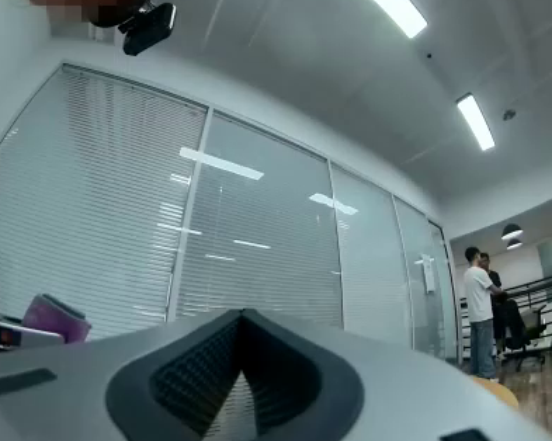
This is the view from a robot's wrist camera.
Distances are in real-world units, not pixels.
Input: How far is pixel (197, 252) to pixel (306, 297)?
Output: 71 centimetres
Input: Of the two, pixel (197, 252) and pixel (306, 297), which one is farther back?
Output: pixel (306, 297)
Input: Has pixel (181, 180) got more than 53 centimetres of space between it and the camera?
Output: yes
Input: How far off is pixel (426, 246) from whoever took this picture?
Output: 268 centimetres
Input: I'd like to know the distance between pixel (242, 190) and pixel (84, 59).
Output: 147 centimetres
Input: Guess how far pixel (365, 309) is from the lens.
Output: 154 centimetres
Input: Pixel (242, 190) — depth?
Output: 125 centimetres
